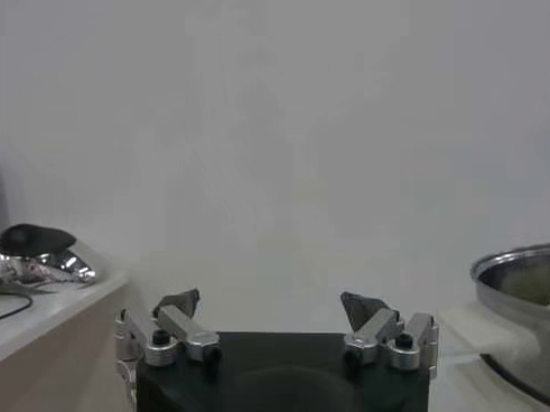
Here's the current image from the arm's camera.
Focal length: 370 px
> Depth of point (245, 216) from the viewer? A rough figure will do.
66 centimeters
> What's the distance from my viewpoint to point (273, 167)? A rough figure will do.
65 centimeters
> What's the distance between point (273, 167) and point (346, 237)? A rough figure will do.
18 centimeters
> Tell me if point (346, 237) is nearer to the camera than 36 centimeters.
no
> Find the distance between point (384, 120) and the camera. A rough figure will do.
64 centimeters
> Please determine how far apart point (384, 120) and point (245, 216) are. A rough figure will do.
29 centimeters
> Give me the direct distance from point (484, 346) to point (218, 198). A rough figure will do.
47 centimeters
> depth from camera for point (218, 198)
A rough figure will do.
66 centimeters
